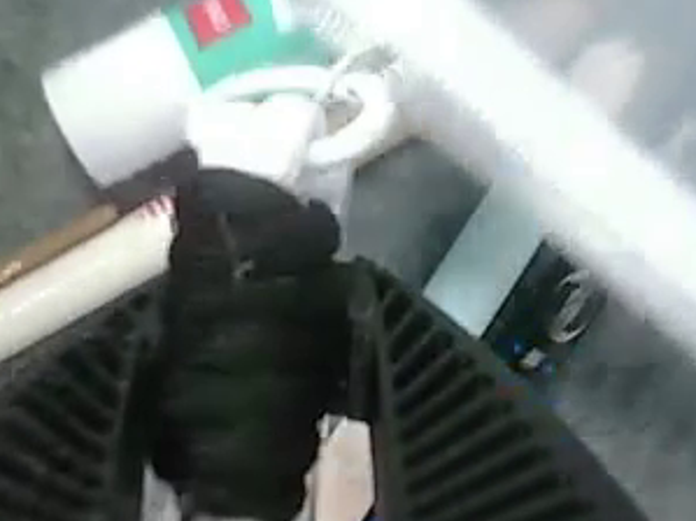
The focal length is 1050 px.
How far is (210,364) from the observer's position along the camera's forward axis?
0.382ft

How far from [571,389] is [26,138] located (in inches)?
3.87

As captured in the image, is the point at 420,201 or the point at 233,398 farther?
the point at 420,201

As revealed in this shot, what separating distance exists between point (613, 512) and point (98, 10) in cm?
11.2

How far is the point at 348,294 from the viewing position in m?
0.130

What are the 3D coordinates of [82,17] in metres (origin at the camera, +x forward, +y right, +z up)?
(0.165, -0.042, 0.038)

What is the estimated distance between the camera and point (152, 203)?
0.165 m

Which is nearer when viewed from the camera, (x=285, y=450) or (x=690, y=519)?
(x=285, y=450)

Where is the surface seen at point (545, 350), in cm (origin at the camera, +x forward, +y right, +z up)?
(17.1, 3.1, -1.4)

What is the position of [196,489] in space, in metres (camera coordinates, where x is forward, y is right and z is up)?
(0.116, -0.016, -0.024)

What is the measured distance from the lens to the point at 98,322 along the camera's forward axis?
0.117 meters

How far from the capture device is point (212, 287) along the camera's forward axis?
12.0cm

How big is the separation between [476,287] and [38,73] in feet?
0.252

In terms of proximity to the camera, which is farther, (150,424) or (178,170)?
(178,170)

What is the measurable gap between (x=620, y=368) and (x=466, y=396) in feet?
0.251

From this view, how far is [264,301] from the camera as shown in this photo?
0.120 m

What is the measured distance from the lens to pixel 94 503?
0.313ft

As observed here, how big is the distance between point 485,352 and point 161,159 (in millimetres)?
65

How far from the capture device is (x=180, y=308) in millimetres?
120

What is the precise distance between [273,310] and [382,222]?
0.056 meters

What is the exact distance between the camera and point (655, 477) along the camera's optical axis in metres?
0.184
